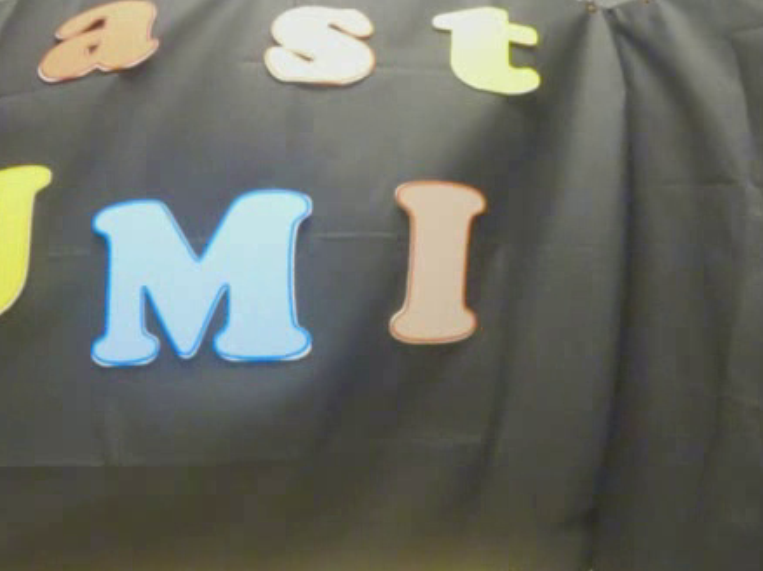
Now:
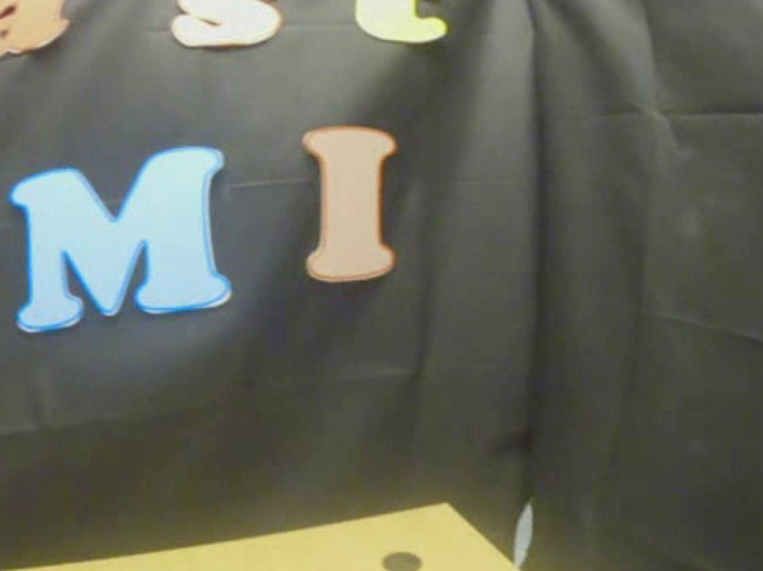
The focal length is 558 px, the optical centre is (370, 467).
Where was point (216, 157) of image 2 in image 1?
[305, 203]
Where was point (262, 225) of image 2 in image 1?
[346, 278]
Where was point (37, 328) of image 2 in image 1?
[111, 362]
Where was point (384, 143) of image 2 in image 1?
[474, 201]
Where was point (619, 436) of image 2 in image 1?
[686, 518]
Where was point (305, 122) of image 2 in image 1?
[396, 173]
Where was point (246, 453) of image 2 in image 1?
[311, 507]
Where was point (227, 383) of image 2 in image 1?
[299, 436]
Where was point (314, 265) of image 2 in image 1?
[396, 325]
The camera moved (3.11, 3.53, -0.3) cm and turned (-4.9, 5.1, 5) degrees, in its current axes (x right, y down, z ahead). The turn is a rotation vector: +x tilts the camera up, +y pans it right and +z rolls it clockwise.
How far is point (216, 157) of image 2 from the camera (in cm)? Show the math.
In image 1: (305, 203)
Lens distortion: too large to triangulate
Depth ≈ 75.6 cm
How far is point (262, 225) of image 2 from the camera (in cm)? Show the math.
In image 1: (346, 278)
Lens distortion: too large to triangulate
Depth ≈ 82.4 cm
